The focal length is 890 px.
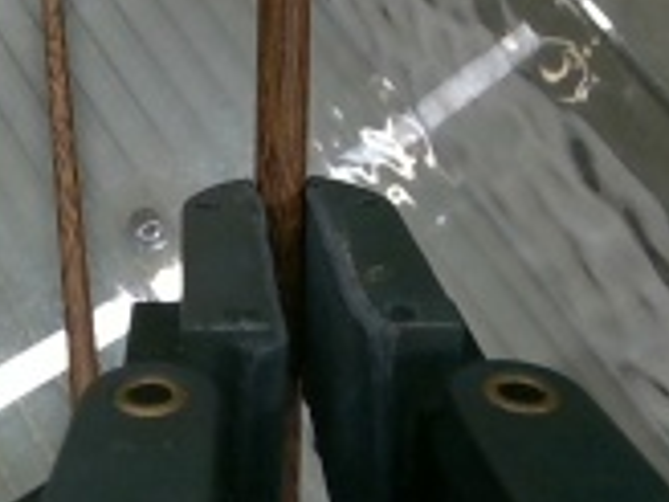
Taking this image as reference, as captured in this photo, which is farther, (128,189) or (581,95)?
(128,189)

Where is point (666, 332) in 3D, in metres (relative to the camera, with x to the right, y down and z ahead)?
(0.067, 0.016, 0.194)

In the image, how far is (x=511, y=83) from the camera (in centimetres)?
18.9

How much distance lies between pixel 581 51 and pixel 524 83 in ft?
0.069

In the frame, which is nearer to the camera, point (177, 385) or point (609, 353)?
point (177, 385)

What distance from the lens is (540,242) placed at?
0.705ft

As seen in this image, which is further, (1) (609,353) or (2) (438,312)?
(1) (609,353)

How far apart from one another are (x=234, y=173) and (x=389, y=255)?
14.1cm

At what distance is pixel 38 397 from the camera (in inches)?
7.72

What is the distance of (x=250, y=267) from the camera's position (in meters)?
0.081

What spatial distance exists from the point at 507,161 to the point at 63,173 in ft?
0.342

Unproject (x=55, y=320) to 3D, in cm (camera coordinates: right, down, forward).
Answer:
(-6.5, 1.6, 20.2)

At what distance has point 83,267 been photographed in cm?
20.3

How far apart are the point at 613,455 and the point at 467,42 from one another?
141 millimetres

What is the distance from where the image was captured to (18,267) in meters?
0.204

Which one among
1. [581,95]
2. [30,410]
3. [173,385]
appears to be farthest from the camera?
[30,410]

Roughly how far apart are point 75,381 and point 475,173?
0.107 meters

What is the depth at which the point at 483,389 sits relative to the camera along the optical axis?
7.2 centimetres

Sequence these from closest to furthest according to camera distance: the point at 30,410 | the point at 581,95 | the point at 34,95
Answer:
the point at 581,95 → the point at 30,410 → the point at 34,95

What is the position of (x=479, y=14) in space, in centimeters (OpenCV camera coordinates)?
(2.9, -4.9, 18.5)

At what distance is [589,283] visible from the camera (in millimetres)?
208

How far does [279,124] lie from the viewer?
0.087m

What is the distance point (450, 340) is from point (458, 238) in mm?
150
